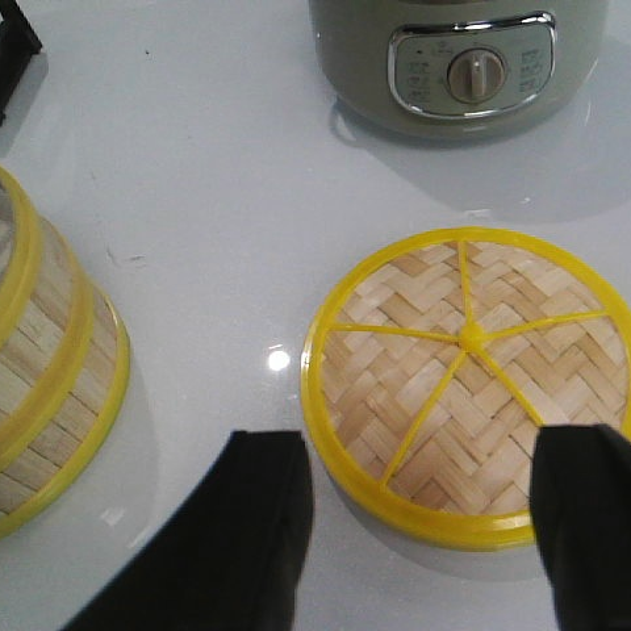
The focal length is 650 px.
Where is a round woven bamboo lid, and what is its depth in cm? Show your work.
Pixel: (466, 338)
Edge pixels: (345, 491), (592, 270)
Size in pixels = sqrt((592 - 345)^2 + (491 - 270)^2) = 331 px
Real size ≈ 21.9 cm
Distance from the camera = focal length * real size / size in pixels = 650 * 21.9 / 331 = 43.0 cm
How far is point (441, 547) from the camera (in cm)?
36.4
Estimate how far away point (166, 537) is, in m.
0.08
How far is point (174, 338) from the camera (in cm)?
45.8
